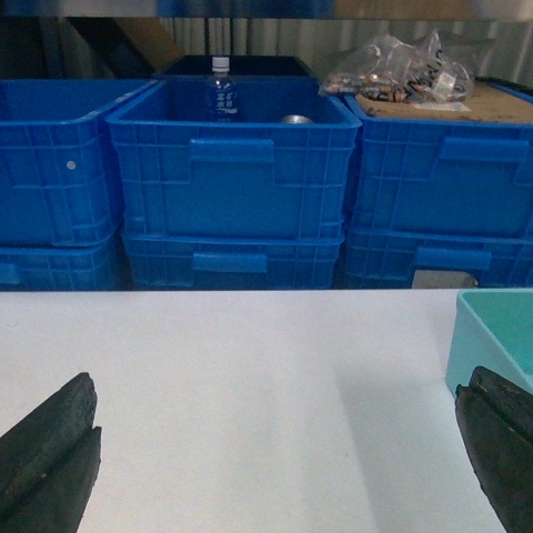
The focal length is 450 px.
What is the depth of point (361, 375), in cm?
46.2
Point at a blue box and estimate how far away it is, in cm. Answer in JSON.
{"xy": [257, 177], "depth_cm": 57.3}
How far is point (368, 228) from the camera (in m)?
0.65
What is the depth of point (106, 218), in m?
0.59
